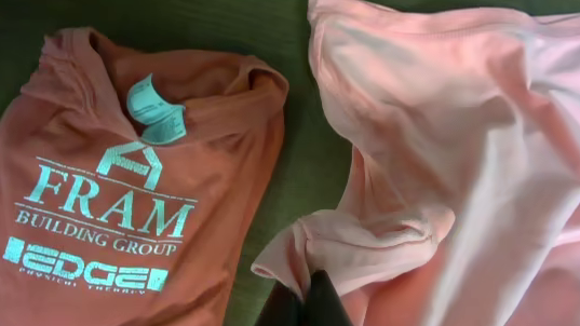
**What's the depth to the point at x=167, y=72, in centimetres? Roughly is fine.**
24 cm

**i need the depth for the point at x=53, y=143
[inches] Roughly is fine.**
9 in

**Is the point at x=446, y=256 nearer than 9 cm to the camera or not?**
no

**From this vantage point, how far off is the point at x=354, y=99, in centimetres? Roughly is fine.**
25 cm

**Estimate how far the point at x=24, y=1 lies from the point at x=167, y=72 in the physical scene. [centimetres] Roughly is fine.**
17 cm

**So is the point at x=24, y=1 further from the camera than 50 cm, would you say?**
no

